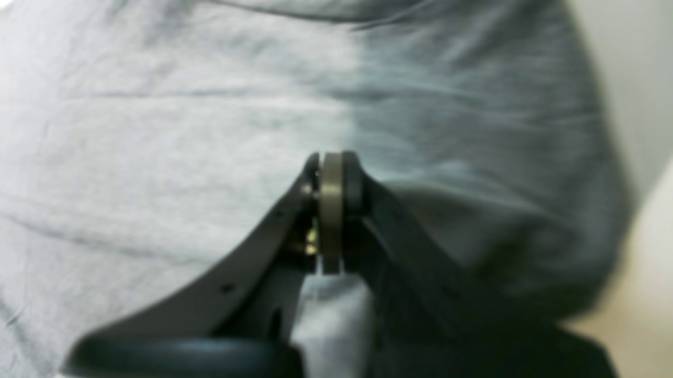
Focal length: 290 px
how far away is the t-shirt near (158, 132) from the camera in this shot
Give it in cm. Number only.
19.1
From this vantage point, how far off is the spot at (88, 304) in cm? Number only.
19.0
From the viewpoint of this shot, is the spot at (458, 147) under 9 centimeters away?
Nope.
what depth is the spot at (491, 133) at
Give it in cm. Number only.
13.2
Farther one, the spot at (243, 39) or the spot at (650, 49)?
spot at (243, 39)
